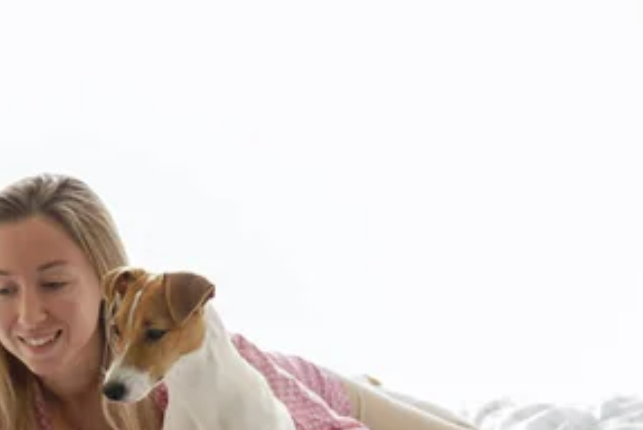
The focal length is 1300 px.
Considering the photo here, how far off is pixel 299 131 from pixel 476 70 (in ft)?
1.76

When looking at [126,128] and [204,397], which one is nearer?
[204,397]

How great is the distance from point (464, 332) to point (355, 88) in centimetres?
78

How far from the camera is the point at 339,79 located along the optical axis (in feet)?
12.3

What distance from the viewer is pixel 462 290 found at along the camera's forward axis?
3.83 metres

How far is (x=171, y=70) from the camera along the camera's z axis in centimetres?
371

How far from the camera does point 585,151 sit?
12.5 feet

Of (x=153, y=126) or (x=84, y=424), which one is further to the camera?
(x=153, y=126)

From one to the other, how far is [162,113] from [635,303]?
146 centimetres

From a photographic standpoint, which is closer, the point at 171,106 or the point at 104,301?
the point at 104,301

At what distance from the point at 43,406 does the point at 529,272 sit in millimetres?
2320

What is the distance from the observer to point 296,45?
3.73 m

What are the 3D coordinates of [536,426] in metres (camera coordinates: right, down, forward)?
(0.38, 0.38, 2.35)

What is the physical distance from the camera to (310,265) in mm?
3771

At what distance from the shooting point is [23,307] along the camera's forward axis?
5.23 ft

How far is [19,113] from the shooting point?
12.0ft

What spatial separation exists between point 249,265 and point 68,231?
211cm

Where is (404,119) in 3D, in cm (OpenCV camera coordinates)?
(23, -27, 377)

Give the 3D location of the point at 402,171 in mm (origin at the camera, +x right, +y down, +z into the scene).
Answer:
(230, -125, 3783)

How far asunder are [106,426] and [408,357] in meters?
2.14

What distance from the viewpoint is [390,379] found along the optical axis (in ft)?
12.5
